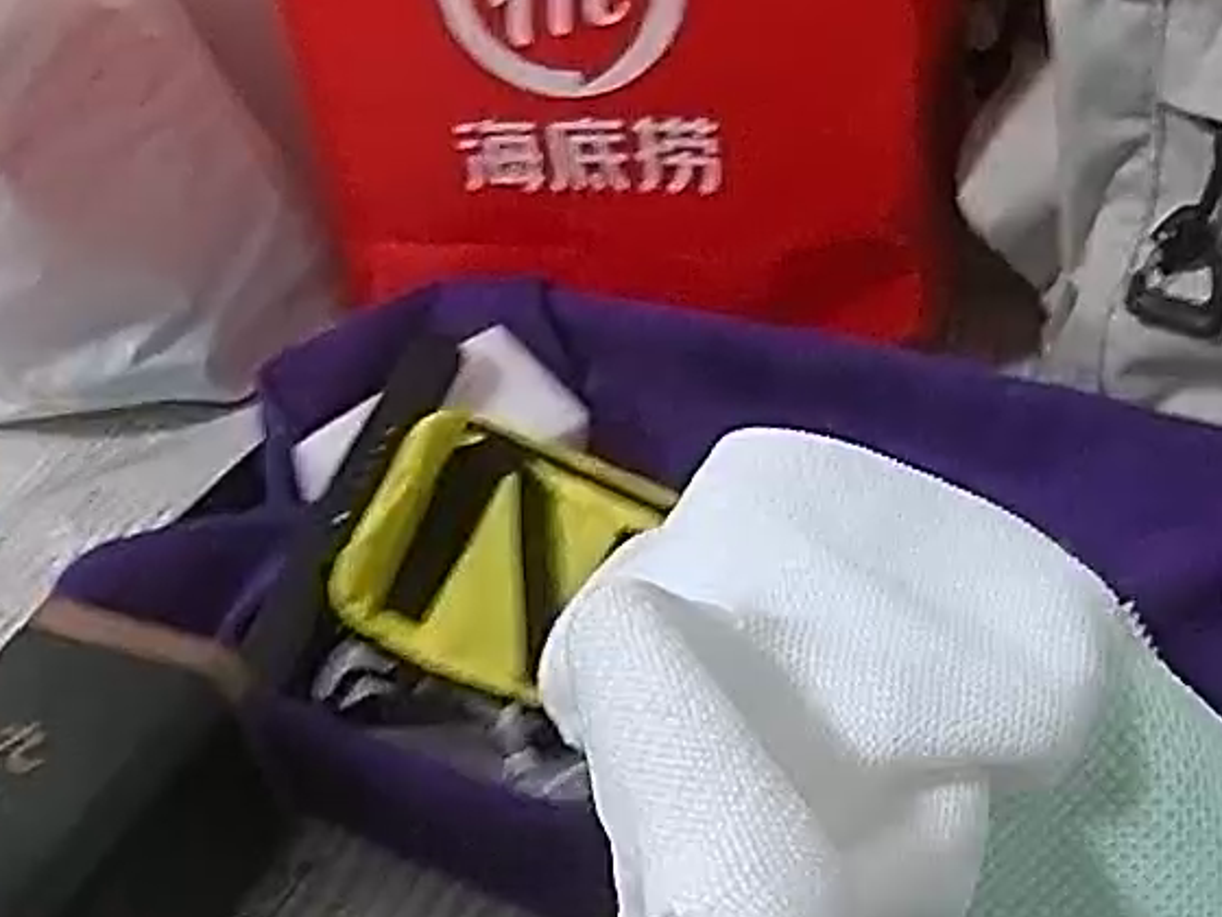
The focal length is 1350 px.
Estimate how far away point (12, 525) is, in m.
0.459
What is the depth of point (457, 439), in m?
0.374
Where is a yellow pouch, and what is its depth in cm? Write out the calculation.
Pixel: (474, 542)
Edges: (419, 668), (553, 446)
Apparent span = √((553 − 419)² + (668 − 446)²) = 259 px
Physical span ≈ 7.3 cm
Distance from the camera = focal length × physical span ÷ apparent span = 1350 × 7.3 ÷ 259 = 38.1 cm
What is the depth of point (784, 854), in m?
0.114
